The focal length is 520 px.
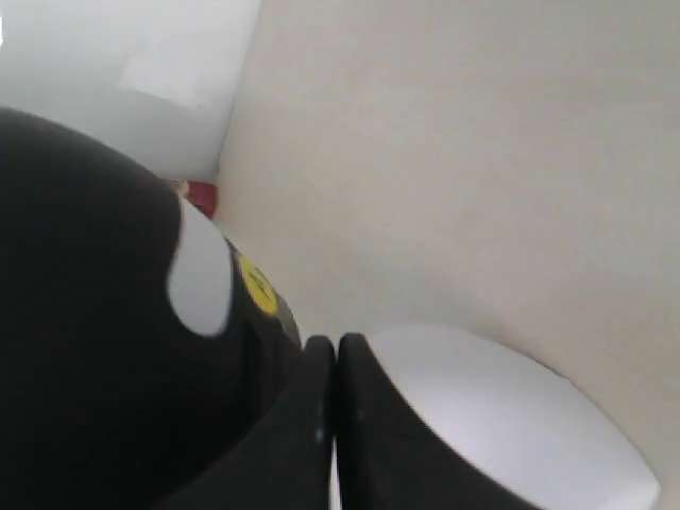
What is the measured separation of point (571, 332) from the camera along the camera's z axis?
28.9 cm

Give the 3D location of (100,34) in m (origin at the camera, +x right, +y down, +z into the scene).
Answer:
(-0.346, -0.286, 0.767)

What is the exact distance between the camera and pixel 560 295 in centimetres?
29.9

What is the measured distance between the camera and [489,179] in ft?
1.19

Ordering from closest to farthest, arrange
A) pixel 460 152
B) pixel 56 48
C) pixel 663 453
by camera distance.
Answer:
pixel 663 453
pixel 460 152
pixel 56 48

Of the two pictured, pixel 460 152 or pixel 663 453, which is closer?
pixel 663 453

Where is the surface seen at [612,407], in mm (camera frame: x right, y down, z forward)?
(136, 87, 262)

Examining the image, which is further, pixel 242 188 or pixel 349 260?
pixel 242 188

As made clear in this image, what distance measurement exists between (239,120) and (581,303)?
70.1cm

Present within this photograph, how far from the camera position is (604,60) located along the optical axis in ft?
1.00

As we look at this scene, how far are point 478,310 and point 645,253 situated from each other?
113mm

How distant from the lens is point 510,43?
371mm

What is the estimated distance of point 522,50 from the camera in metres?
0.36

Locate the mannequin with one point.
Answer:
(500, 425)

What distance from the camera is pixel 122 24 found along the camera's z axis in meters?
0.78

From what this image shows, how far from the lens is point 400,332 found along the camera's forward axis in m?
0.39

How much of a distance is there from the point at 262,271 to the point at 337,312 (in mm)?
204

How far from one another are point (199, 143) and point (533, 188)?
0.69 metres

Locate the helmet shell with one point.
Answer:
(84,318)
